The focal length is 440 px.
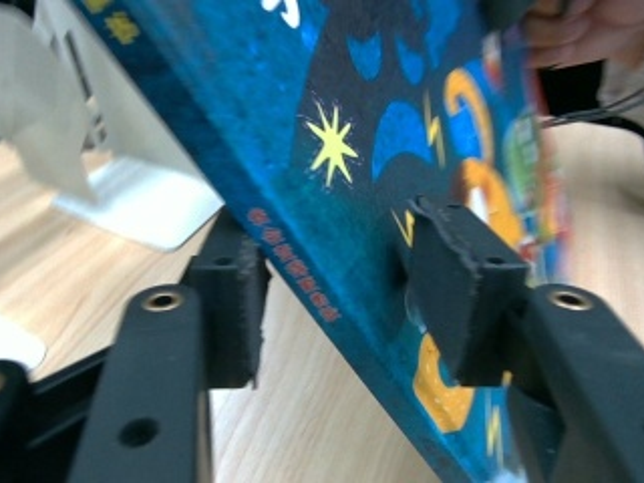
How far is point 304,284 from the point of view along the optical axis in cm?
9.3

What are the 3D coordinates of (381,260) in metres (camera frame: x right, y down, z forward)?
(0.014, 0.005, 0.107)

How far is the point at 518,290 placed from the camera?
0.264ft

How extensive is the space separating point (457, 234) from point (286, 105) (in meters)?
0.044

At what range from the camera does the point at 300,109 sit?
0.300ft

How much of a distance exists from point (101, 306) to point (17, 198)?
0.547 feet

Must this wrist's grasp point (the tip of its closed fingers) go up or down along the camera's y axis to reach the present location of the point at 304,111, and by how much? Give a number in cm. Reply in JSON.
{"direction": "up", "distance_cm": 3.0}

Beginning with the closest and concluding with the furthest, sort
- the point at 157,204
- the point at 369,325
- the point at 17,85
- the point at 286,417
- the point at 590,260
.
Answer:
the point at 369,325 → the point at 286,417 → the point at 17,85 → the point at 590,260 → the point at 157,204

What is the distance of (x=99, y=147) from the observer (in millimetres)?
393

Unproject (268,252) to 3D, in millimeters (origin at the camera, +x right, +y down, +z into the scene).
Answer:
(-11, 2, 87)

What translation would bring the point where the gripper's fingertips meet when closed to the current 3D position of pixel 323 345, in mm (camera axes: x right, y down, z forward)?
(-6, 59, 144)

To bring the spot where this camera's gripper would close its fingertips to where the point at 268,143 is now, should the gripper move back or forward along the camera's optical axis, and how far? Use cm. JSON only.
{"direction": "back", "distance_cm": 2.9}

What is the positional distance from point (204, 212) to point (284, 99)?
0.899 ft

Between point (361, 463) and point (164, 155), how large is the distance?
0.300 m

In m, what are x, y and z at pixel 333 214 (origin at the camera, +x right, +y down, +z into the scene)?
(0.002, -0.006, 0.095)

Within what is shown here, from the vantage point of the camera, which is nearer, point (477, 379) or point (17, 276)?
point (477, 379)

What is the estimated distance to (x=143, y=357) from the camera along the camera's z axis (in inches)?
2.45

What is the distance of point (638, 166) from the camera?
1.376 ft

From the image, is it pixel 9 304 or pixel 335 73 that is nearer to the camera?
pixel 335 73

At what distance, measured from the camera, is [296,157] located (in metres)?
0.089

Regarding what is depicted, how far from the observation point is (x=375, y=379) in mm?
117

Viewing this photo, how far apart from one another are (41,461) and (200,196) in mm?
316

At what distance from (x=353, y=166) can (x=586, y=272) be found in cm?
27.1

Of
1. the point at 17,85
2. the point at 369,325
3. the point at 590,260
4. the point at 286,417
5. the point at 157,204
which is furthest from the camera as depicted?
the point at 157,204

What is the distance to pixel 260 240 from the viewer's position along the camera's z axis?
0.085m

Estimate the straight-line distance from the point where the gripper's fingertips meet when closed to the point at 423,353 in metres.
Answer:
0.043

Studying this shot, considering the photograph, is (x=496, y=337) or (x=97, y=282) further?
(x=97, y=282)
